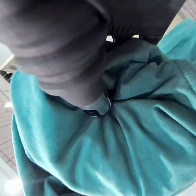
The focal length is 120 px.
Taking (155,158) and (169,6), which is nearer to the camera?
(169,6)

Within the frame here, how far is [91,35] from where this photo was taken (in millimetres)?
52

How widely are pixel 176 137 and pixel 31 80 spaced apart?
0.315ft

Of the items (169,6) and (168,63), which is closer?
(169,6)

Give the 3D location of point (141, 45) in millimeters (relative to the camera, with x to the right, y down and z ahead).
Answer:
(28, -33, 80)

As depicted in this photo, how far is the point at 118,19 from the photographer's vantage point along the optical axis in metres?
0.062

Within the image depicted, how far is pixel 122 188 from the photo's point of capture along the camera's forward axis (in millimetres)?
84

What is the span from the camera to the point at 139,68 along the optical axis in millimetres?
85

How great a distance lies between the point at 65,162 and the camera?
0.086m

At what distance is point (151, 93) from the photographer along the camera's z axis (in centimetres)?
8.3

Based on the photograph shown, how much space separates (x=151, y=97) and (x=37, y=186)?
0.116 m

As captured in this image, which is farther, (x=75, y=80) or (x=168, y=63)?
(x=168, y=63)

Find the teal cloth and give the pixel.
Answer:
(145,135)

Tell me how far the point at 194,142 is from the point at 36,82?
0.102m

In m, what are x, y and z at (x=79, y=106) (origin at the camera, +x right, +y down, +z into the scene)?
(-0.012, 0.005, 0.079)

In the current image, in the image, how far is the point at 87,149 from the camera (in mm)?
86

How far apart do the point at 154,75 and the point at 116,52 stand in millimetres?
28

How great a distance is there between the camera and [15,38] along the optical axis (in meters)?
0.046
